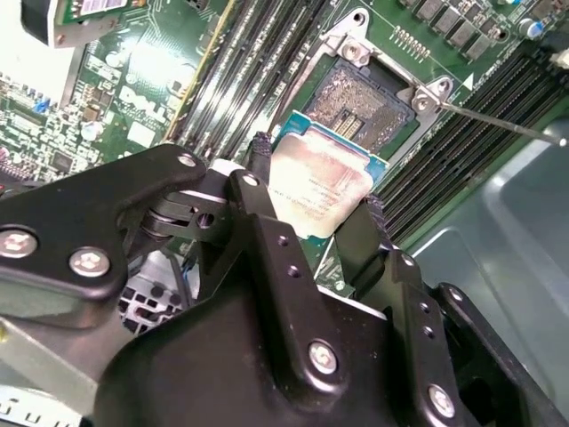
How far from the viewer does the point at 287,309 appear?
6.7 cm

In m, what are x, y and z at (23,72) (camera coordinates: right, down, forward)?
(-0.134, -0.072, 0.180)

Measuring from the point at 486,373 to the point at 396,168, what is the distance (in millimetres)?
136

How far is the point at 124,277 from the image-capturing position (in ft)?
0.207

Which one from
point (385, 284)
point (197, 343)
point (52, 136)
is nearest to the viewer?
point (197, 343)

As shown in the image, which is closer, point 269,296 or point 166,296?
point 269,296

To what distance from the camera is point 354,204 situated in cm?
14.9

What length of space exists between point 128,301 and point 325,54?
0.763 feet

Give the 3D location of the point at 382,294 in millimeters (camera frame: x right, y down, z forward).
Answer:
(30, 25, 106)

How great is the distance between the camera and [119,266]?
0.063m

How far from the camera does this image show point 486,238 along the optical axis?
0.194 metres

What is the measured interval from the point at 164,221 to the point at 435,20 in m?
0.151

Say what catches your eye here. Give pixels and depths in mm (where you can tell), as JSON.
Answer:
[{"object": "thin metal lever", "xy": [498, 120]}, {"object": "cpu", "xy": [331, 188], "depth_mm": 145}]

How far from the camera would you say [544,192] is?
0.582ft

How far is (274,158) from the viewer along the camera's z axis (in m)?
0.138

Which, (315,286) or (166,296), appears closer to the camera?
(315,286)

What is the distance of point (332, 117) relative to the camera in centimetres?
19.0

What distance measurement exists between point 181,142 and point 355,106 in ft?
0.320
